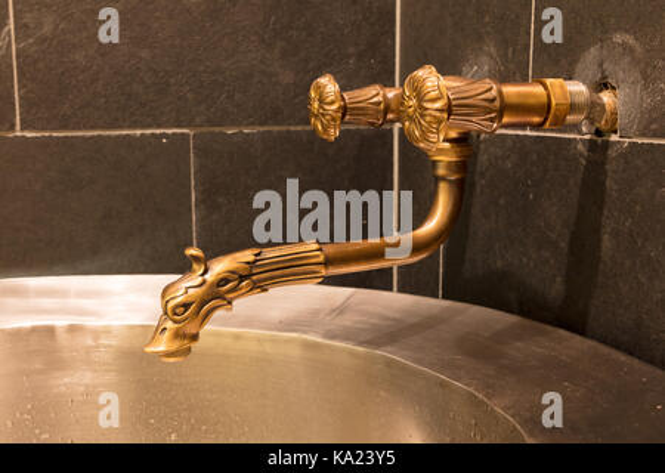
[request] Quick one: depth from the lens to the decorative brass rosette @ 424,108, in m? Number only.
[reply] 0.604
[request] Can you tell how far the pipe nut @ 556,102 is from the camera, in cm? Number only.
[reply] 64.7
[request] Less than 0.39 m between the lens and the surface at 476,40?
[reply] No
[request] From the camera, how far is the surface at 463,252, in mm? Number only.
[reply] 858
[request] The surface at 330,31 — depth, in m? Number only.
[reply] 0.947
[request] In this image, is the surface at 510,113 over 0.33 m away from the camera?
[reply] Yes
